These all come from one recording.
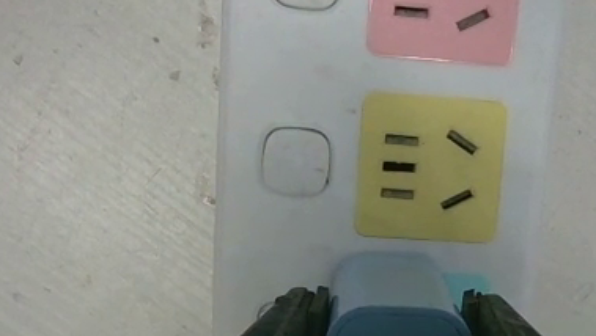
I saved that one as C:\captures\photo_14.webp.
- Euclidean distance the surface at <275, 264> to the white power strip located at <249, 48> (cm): 5.2
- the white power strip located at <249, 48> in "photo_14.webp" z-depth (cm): 16.2
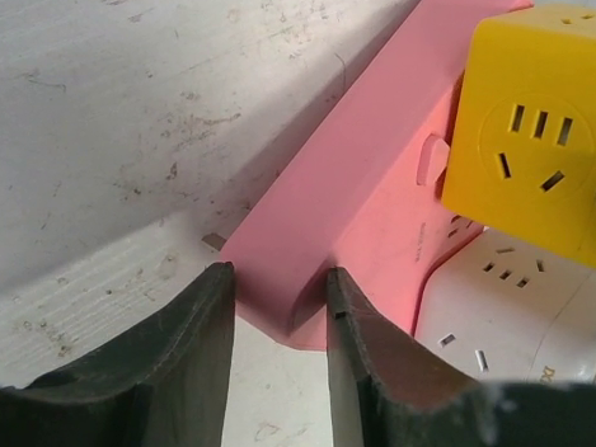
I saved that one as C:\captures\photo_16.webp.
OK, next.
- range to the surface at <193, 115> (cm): 15.8
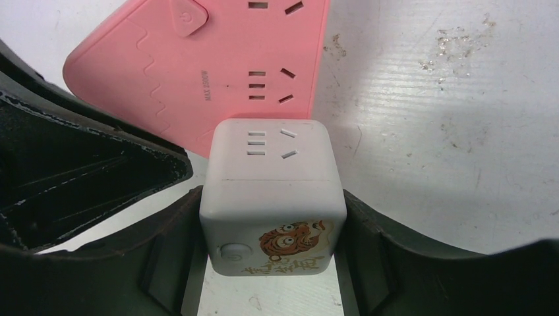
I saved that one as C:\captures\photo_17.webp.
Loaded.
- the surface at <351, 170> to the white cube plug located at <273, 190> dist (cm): 9.5
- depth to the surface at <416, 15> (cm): 16.0
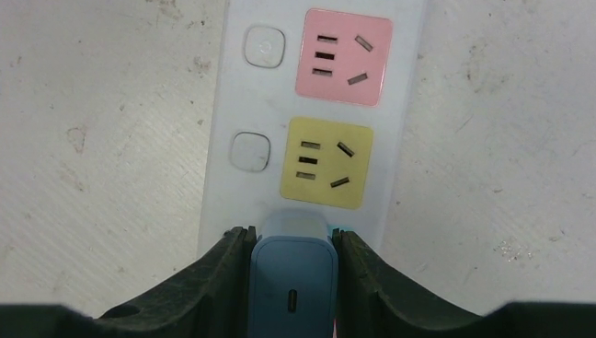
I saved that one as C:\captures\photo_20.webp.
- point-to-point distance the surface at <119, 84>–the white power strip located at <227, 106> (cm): 6.8
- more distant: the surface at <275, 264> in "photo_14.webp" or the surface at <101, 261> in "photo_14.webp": surface at <101, 261> in "photo_14.webp"
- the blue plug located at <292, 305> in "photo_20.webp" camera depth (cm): 12.1
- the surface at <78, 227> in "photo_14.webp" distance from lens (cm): 19.7
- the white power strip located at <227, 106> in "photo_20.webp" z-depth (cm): 16.6
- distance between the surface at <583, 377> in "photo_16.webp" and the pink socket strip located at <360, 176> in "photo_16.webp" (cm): 9.5
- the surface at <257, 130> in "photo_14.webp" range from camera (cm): 16.5
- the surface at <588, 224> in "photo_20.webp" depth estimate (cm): 18.8
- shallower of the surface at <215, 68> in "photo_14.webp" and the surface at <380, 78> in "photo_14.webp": surface at <380, 78> in "photo_14.webp"
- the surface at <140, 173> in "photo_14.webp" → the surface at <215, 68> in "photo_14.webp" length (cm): 3.5
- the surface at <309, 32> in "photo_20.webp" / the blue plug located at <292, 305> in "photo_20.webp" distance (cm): 10.1
